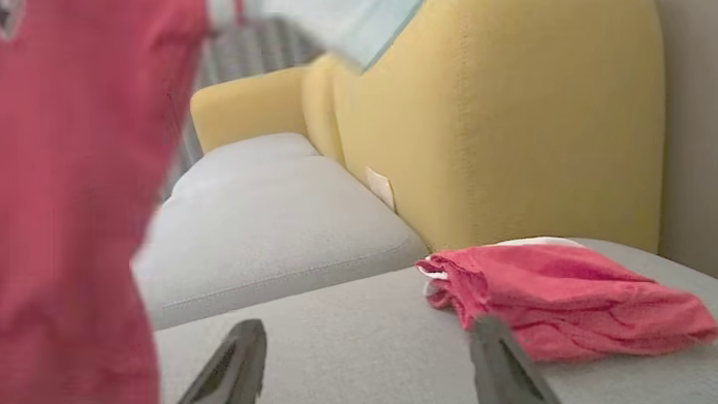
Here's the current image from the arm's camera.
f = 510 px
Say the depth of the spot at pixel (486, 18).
approximately 64.8 centimeters
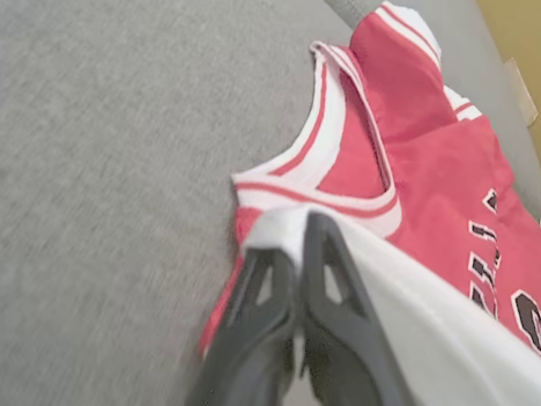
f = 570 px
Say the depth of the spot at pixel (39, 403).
approximately 13.8 centimeters
